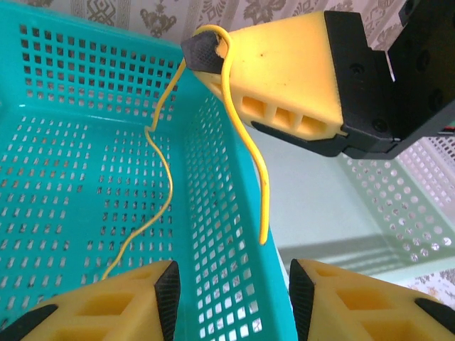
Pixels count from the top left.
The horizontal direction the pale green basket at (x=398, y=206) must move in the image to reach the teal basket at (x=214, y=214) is left.
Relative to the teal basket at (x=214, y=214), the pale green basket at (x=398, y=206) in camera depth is farther.
